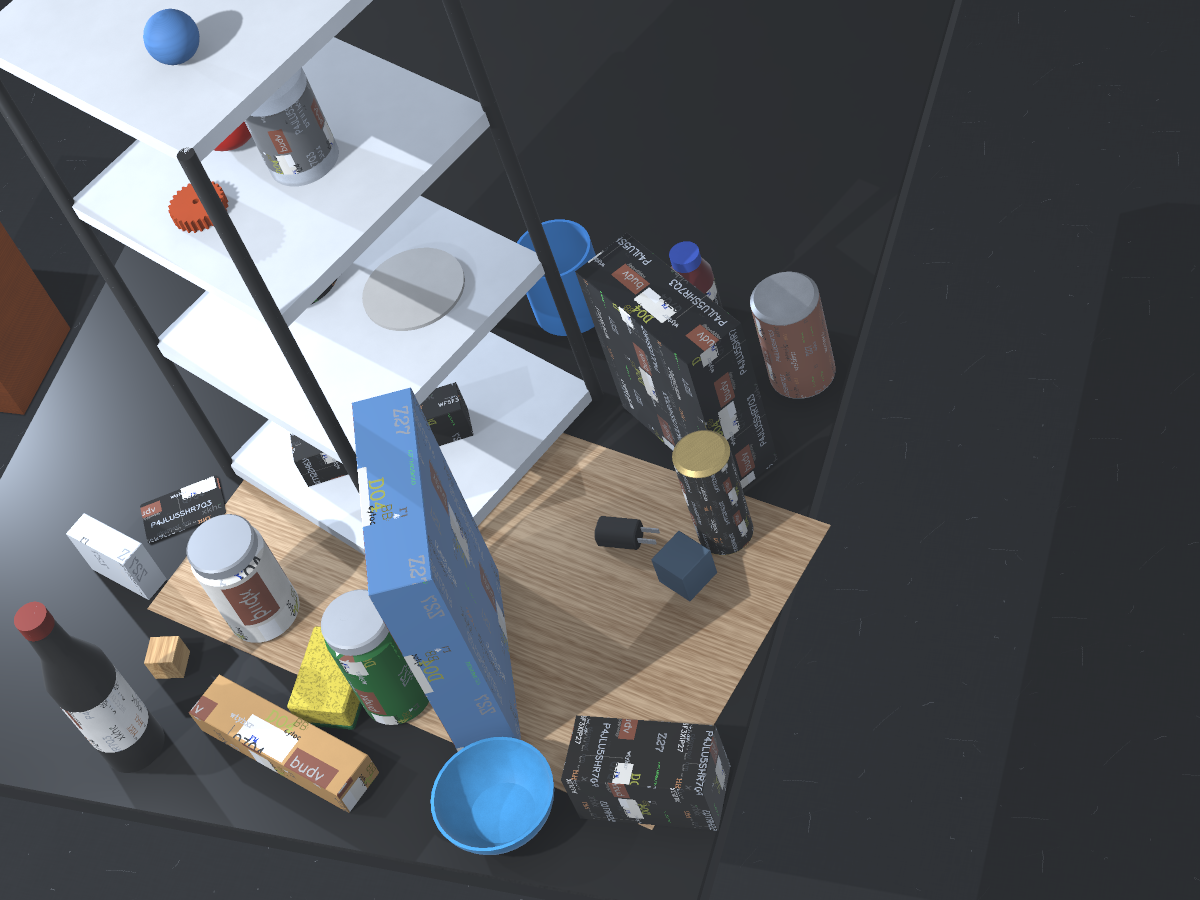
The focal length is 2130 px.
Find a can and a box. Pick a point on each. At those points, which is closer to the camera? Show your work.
Can: at (793, 334), depth: about 200.9 cm
Box: at (646, 772), depth: about 179.6 cm
Comparison: 179.6 < 200.9
Closer: box
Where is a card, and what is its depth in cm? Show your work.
Location: (182, 509)
Edge pixels: (144, 524), (221, 494)
Span in the image = sqrt((221 - 144)^2 + (524 - 494)^2) = 83 px
True span: about 8.5 cm
Depth = focal length * true span / span in the image = 2130 * 8.5 / 83 = 218.1 cm
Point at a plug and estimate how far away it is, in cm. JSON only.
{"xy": [622, 533], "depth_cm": 201.2}
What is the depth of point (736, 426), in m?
1.976
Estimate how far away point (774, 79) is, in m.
2.368
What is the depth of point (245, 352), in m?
2.002
